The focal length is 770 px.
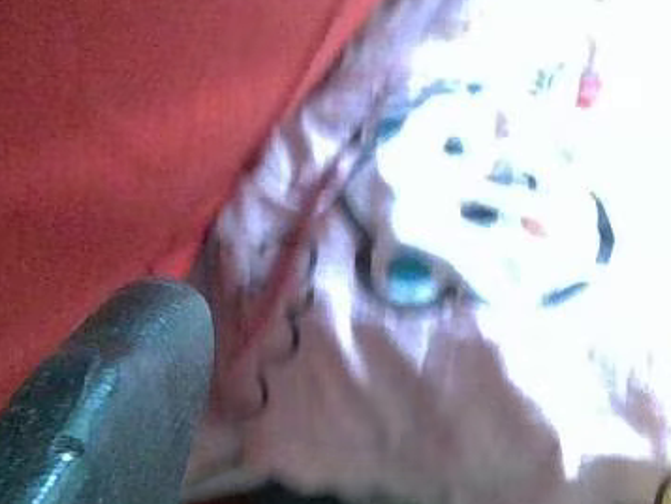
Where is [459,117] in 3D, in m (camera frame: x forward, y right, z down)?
(0.512, 0.084, -0.091)

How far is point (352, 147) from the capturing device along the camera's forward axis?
0.511 m

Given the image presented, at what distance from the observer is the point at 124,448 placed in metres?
0.072

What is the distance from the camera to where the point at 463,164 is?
1.590 ft

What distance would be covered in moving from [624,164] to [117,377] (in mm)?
492

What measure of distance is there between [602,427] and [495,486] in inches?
2.71

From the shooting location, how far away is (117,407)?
0.071 metres

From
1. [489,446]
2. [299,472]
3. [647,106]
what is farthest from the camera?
[647,106]

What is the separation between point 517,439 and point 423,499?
0.082 metres

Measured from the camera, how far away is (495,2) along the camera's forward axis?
62.3 cm

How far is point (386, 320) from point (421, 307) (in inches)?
0.86

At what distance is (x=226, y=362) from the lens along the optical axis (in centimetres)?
48.3

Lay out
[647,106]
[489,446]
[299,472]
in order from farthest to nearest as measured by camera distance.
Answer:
1. [647,106]
2. [299,472]
3. [489,446]

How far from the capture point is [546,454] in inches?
15.59

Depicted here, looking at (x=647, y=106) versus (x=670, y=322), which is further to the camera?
(x=647, y=106)

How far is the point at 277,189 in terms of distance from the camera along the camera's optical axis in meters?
0.517

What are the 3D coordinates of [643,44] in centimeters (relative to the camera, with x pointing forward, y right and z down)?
(58.8, 24.5, -16.5)

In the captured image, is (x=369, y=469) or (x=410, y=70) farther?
(x=410, y=70)

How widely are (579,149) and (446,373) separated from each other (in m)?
0.198

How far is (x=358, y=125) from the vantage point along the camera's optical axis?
531 mm

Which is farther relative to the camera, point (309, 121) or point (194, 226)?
point (309, 121)

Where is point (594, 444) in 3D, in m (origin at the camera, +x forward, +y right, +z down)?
(0.391, 0.139, 0.104)

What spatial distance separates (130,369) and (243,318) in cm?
41.0
